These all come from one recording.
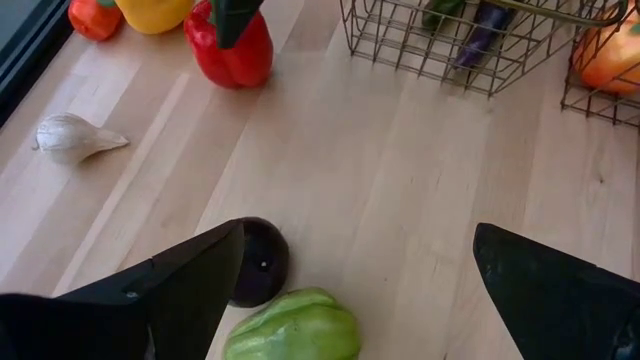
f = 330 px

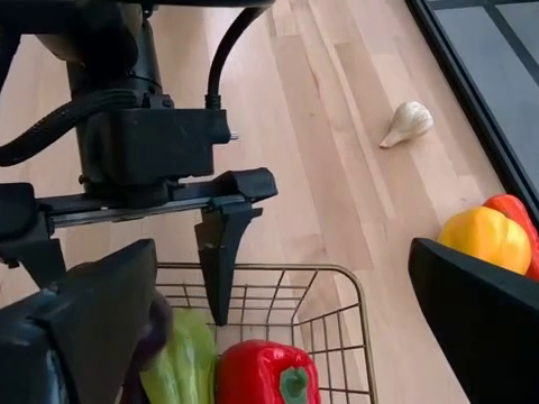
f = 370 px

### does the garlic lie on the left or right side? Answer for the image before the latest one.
left

